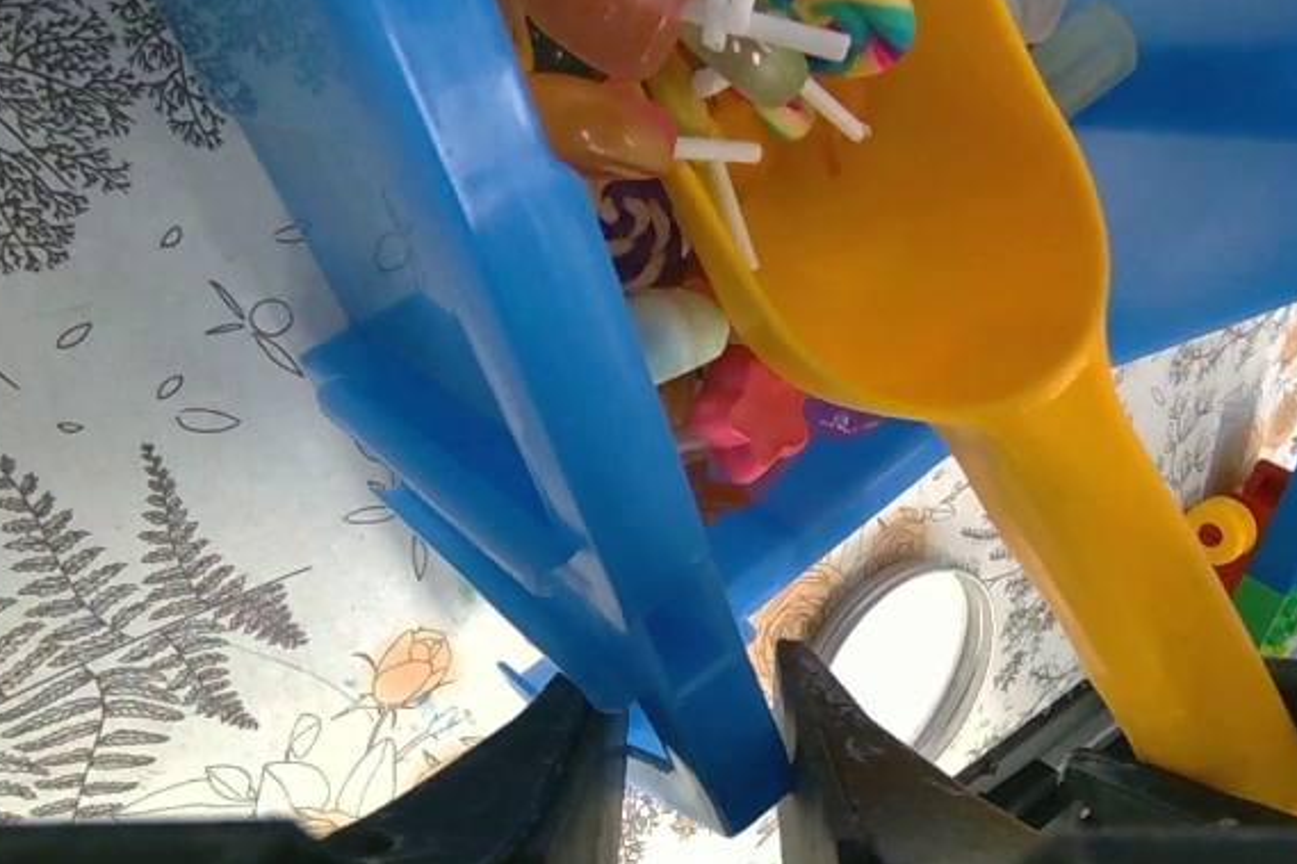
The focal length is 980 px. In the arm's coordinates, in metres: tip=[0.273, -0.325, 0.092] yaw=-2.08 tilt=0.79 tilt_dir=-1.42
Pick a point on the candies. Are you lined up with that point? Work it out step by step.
Candies: at (741, 413)
Where the gripper would land if lowered straight down: (468, 504)
Gap right in the picture ~ 0.018 m
Gap up in the picture ~ 0.033 m
Picture right, in the arm's axes = (cos(yaw), sin(yaw)) = (cos(-2.08), sin(-2.08)) = (-0.487, -0.873)
Picture up, in the arm's axes = (-sin(yaw), cos(yaw)) = (0.873, -0.487)
Move = gap right * picture right + gap up * picture up = 0.018 * (-0.487, -0.873) + 0.033 * (0.873, -0.487) = (0.020, -0.032) m
Target = tip + move = (0.273, -0.325) + (0.020, -0.032) = (0.293, -0.357) m
Distance to move = sqrt(0.020**2 + (-0.032)**2) = 0.038 m
Lined up (within 0.02 m)? 0.038 >= 0.02, so no
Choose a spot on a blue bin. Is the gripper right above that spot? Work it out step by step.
Blue bin: at (498, 390)
Where the gripper would land if lowered straight down: (468, 504)
Gap right in the picture ~ -0.042 m, after correcting for the viewing angle (in raw pixels, the point is right of the landing spot)
Gap up in the picture ~ 0.055 m
Picture right, in the arm's axes = (cos(yaw), sin(yaw)) = (cos(-2.08), sin(-2.08)) = (-0.487, -0.873)
Picture up, in the arm's axes = (-sin(yaw), cos(yaw)) = (0.873, -0.487)
Move = gap right * picture right + gap up * picture up = -0.042 * (-0.487, -0.873) + 0.055 * (0.873, -0.487) = (0.068, 0.010) m
Target = tip + move = (0.273, -0.325) + (0.068, 0.010) = (0.341, -0.315) m
Distance to move = sqrt(0.068**2 + 0.010**2) = 0.069 m
Lined up (within 0.02 m)? 0.069 >= 0.02, so no
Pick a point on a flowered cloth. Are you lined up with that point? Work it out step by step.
Flowered cloth: at (21, 436)
Where the gripper would land if lowered straight down: (468, 504)
Gap right in the picture ~ -0.073 m
Gap up in the picture ~ 0.030 m
Picture right, in the arm's axes = (cos(yaw), sin(yaw)) = (cos(-2.08), sin(-2.08)) = (-0.487, -0.873)
Picture up, in the arm's axes = (-sin(yaw), cos(yaw)) = (0.873, -0.487)
Move = gap right * picture right + gap up * picture up = -0.073 * (-0.487, -0.873) + 0.030 * (0.873, -0.487) = (0.062, 0.049) m
Target = tip + move = (0.273, -0.325) + (0.062, 0.049) = (0.335, -0.276) m
Distance to move = sqrt(0.062**2 + 0.049**2) = 0.079 m
Lined up (within 0.02 m)? 0.079 >= 0.02, so no
